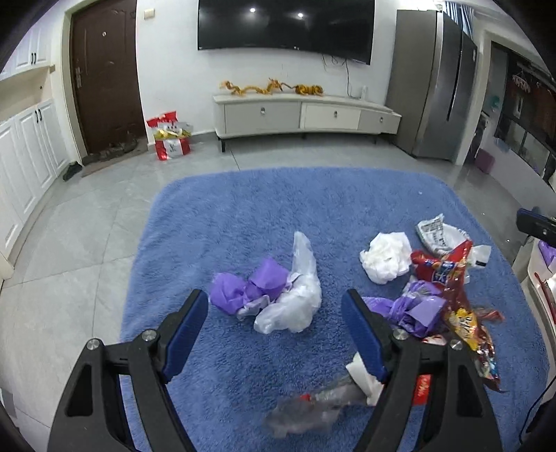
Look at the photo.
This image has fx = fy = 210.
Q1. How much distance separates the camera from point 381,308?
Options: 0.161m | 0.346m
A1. 0.161m

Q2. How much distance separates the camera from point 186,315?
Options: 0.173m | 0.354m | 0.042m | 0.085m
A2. 0.085m

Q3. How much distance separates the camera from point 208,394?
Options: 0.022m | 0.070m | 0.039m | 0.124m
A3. 0.124m

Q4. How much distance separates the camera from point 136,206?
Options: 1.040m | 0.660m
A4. 1.040m

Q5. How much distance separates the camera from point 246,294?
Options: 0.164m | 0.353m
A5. 0.164m

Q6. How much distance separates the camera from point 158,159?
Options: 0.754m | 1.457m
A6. 1.457m

